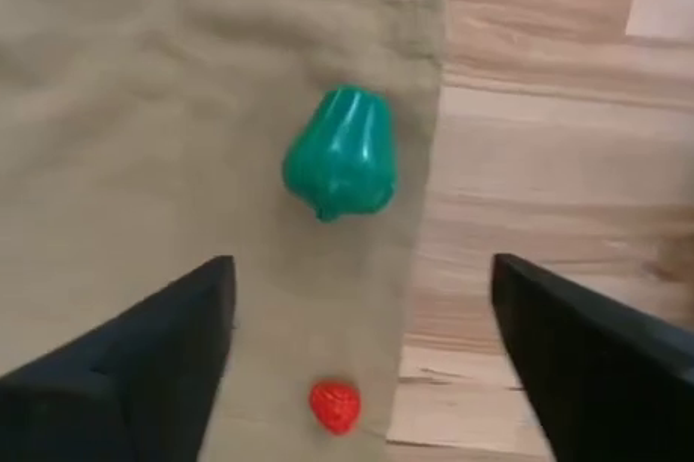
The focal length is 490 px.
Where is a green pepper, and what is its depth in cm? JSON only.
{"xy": [342, 151], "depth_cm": 20.4}
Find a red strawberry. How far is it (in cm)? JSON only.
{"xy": [336, 405], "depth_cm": 25.8}
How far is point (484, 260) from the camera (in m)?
0.252
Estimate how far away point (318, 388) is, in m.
0.261
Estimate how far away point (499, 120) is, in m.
0.239
